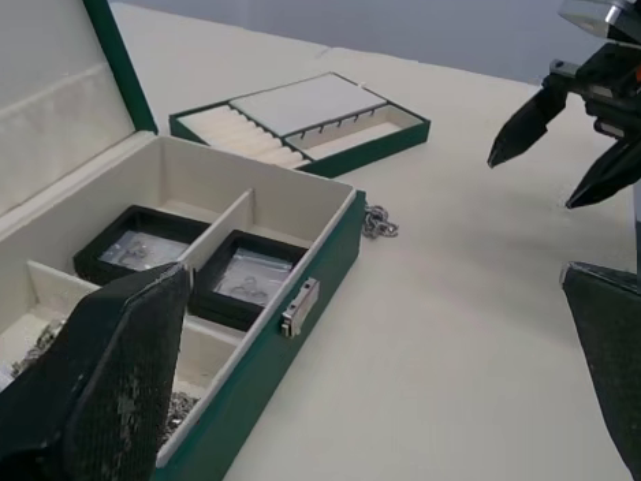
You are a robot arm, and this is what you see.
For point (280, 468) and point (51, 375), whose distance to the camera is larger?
Point (280, 468)
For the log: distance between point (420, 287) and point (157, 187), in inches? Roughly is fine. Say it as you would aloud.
Eight inches
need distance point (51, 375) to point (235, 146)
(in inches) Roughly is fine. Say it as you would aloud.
Seventeen inches
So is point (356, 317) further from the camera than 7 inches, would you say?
Yes
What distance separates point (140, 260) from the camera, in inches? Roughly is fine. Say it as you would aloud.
Fourteen inches
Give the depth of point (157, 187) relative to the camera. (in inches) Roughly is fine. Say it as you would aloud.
Sixteen inches
